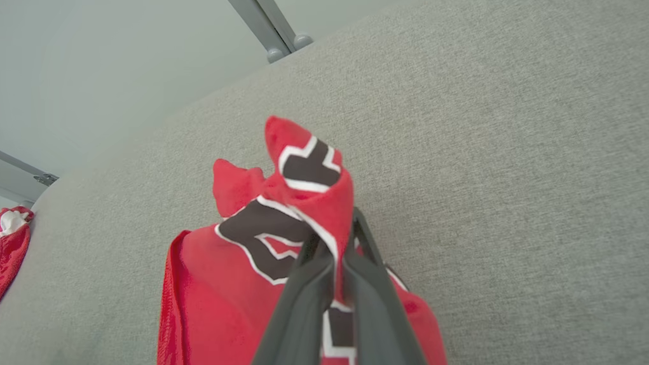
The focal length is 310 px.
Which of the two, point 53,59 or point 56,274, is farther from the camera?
point 53,59

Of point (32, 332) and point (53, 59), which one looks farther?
point (53, 59)

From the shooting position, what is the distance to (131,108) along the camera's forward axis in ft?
2.755

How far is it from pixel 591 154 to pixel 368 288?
0.587 ft

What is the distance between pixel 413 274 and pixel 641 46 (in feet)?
0.671

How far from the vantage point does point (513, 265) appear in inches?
6.44

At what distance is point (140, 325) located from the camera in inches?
10.53

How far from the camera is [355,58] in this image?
0.318m

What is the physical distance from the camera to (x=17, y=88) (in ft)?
2.560

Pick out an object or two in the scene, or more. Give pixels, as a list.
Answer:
- shirt [206,320]

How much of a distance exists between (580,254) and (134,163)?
48.5 centimetres

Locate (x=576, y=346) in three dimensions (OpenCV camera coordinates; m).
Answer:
(0.116, 0.076, 0.138)

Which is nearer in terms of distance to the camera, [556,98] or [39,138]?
[556,98]

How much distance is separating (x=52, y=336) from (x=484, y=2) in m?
0.552

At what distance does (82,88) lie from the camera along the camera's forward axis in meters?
0.784

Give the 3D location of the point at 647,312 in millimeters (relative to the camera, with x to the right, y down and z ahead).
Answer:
(145, 58, 131)

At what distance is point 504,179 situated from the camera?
18.7 centimetres

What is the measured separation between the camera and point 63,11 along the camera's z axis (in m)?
0.621
